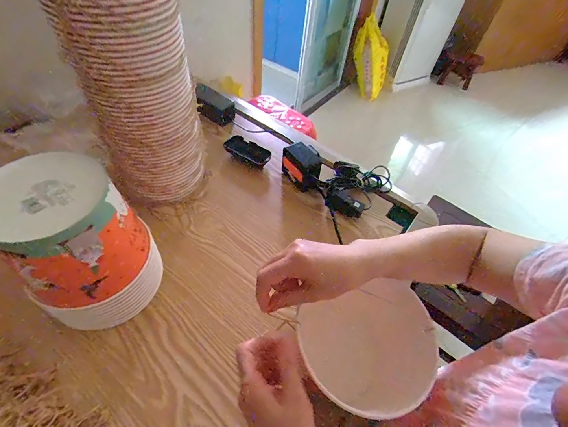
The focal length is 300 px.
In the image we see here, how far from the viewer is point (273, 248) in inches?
21.39

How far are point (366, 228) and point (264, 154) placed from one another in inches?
10.77

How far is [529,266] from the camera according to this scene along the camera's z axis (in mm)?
312

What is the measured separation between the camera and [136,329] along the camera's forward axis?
0.434 m

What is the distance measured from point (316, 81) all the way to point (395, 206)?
70.29 inches

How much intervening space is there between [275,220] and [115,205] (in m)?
0.297

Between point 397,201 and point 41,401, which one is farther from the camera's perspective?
point 397,201

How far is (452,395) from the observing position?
0.312 m

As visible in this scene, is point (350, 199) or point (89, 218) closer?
point (89, 218)

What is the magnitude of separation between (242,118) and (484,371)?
0.685m

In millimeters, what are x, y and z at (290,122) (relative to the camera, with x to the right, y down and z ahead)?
(23, -327, 1077)

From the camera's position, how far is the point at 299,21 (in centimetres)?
240.8

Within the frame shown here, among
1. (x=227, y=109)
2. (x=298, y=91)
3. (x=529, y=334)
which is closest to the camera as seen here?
(x=529, y=334)

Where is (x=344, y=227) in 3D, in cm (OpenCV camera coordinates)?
(11.8, 2.7, 58.7)

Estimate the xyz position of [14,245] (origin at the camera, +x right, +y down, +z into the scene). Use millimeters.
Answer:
(-259, 31, 288)

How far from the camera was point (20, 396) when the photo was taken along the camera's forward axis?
1.175 feet

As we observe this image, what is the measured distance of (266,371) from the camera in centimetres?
28.7

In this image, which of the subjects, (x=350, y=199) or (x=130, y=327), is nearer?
(x=130, y=327)

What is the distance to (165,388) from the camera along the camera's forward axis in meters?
0.397

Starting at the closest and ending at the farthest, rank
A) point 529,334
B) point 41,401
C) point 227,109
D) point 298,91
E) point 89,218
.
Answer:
1. point 529,334
2. point 89,218
3. point 41,401
4. point 227,109
5. point 298,91

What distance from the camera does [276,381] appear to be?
28.4 cm

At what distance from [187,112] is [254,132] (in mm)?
251

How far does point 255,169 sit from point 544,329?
52.8 centimetres
